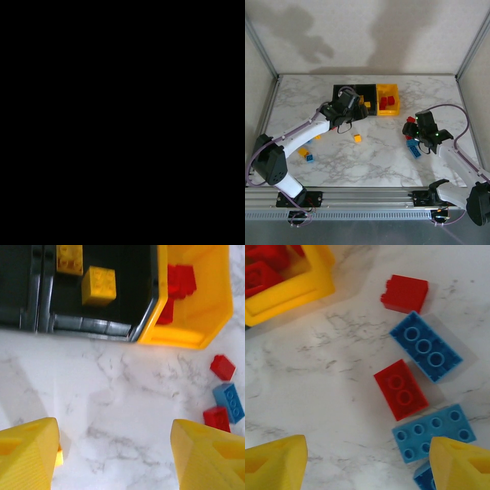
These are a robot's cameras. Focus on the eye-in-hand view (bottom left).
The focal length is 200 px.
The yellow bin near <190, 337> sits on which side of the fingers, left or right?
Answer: Right.
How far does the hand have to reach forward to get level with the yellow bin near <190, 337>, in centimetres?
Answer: 19.9 cm.
